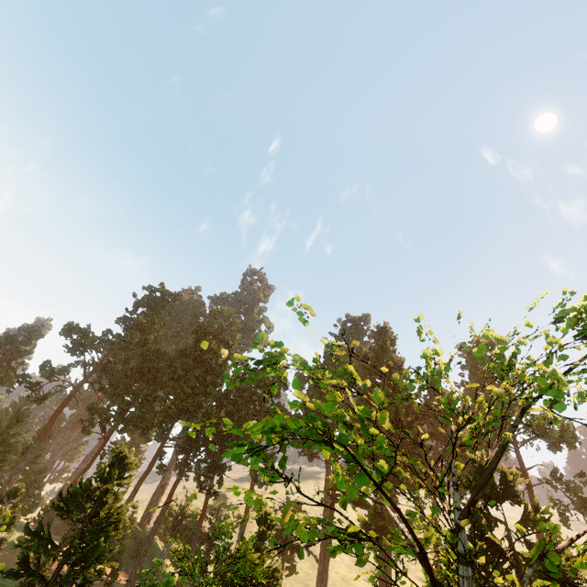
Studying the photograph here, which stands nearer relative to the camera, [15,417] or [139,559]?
[139,559]

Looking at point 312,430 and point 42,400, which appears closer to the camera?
point 312,430

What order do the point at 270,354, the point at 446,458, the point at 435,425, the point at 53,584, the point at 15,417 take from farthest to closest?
the point at 15,417 > the point at 435,425 > the point at 446,458 > the point at 53,584 > the point at 270,354

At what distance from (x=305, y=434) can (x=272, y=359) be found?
1611 millimetres

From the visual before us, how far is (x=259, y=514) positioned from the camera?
68.5 feet

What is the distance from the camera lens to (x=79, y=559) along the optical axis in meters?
13.3

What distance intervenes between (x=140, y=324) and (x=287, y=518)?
45.0 m

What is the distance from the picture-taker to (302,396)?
5.02m

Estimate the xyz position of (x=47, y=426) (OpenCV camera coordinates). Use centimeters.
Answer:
(-3000, 1614, 3575)

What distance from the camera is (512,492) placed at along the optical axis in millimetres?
15852

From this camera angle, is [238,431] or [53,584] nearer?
[238,431]

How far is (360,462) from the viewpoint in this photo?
6016 mm

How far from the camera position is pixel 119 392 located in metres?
37.2

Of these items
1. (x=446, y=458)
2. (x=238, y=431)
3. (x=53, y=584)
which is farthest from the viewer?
(x=446, y=458)

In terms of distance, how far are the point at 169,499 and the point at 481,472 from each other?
34411mm

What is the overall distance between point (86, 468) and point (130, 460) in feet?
83.1

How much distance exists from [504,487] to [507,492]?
35.6 inches

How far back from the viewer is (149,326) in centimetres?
4778

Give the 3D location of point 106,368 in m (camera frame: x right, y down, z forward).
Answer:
(-26.67, 10.68, 41.94)

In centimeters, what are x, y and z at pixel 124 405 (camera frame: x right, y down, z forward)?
(-2250, 1494, 3903)

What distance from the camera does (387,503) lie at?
982 centimetres

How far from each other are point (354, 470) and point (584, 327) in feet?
15.9

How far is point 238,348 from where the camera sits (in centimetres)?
4772
